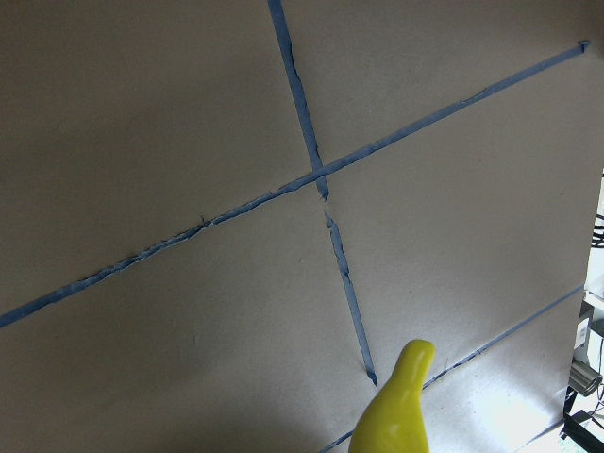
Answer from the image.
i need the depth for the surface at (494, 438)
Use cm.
The surface at (494, 438) sits 82 centimetres from the camera.
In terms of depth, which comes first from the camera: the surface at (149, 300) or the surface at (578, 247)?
Comparing the surface at (149, 300) and the surface at (578, 247), the smaller distance from the camera belongs to the surface at (149, 300).
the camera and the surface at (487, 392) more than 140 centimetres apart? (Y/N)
N
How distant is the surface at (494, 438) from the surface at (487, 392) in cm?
As the crow flies, the surface at (487, 392) to the surface at (494, 438) is 17 centimetres.
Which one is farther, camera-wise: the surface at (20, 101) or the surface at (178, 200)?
In terms of distance to the camera, between the surface at (20, 101) and the surface at (178, 200) the larger belongs to the surface at (178, 200).
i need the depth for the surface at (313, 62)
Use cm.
Looking through the camera, the surface at (313, 62) is about 35 centimetres away.
